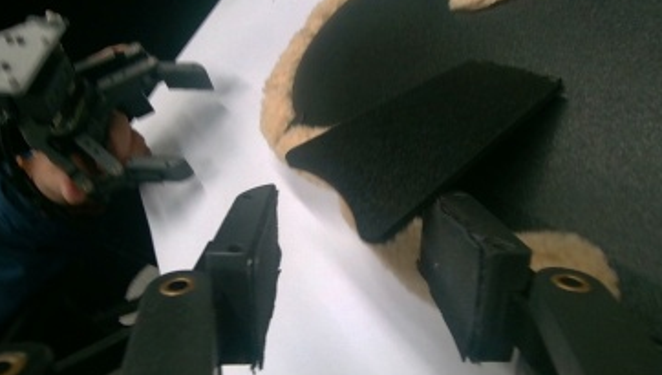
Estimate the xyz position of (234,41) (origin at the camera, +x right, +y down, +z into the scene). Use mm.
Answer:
(-89, -136, 365)

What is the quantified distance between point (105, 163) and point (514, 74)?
25.4cm

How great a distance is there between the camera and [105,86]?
28.8 centimetres

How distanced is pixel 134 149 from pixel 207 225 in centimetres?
11.3

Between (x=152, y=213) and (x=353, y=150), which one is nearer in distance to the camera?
(x=353, y=150)

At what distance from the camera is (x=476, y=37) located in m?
0.140

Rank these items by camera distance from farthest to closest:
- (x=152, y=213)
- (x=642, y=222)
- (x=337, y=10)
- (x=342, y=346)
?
(x=152, y=213) → (x=337, y=10) → (x=342, y=346) → (x=642, y=222)

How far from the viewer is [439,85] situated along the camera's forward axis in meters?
0.122

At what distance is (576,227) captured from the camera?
0.087 m

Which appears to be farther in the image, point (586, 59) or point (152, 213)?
point (152, 213)

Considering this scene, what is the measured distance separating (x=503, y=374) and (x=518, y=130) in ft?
0.226

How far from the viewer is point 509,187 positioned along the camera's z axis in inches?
3.86

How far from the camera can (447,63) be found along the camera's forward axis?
0.463ft

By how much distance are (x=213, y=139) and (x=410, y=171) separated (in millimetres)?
233

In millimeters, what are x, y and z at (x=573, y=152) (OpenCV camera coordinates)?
(61, -9, 102)

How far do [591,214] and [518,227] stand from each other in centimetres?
1.7

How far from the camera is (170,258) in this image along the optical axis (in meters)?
0.262

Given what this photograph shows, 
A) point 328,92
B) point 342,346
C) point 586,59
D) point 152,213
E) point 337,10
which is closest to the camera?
point 586,59

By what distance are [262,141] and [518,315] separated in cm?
20.7

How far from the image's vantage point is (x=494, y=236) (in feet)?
0.232

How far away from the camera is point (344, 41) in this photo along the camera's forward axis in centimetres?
19.6

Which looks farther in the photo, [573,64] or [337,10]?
[337,10]

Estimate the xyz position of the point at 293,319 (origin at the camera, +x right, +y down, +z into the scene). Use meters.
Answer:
(-0.016, 0.057, 0.171)
